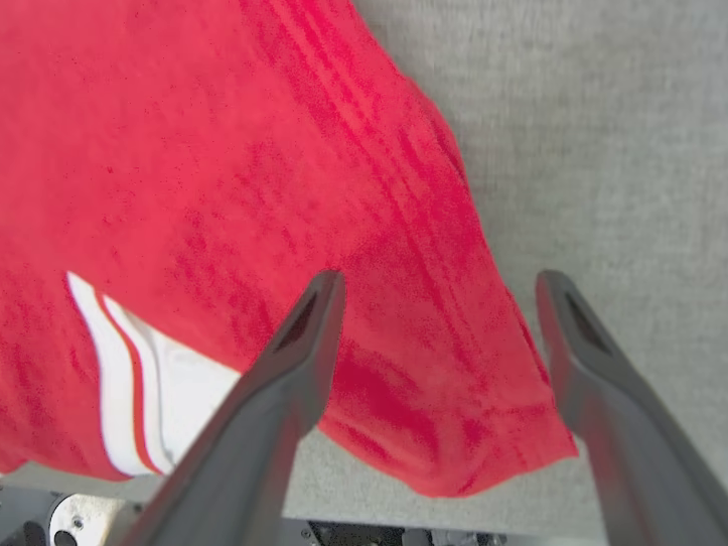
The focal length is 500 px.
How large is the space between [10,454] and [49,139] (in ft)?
0.385

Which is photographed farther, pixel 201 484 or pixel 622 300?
pixel 622 300

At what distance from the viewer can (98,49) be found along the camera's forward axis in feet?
0.438

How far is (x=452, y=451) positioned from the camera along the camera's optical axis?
0.505ft

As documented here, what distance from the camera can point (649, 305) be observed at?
0.136m

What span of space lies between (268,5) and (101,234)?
7.9 centimetres

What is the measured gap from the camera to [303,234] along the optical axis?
14.1cm

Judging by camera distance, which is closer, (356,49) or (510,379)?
(356,49)

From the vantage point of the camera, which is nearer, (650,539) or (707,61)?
(650,539)

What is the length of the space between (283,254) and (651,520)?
110mm

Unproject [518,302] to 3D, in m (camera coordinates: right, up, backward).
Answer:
(0.046, -0.009, -0.142)

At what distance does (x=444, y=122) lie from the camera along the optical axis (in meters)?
0.130

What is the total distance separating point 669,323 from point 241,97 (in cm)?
13.7

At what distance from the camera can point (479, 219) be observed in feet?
0.450

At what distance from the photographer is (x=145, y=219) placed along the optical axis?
5.73 inches

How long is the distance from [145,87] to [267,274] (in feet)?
0.191

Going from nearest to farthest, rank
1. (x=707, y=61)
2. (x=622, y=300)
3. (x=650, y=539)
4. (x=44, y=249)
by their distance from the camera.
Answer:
(x=650, y=539), (x=707, y=61), (x=622, y=300), (x=44, y=249)

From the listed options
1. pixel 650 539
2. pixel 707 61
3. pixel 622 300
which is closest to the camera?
pixel 650 539

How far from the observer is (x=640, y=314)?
13.7 centimetres

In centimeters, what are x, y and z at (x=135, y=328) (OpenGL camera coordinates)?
(-7.0, -1.7, -16.3)

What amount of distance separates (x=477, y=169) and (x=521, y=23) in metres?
0.039

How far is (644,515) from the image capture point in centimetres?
6.1

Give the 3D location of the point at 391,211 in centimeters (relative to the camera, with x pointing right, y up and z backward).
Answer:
(0.7, 1.7, -13.3)
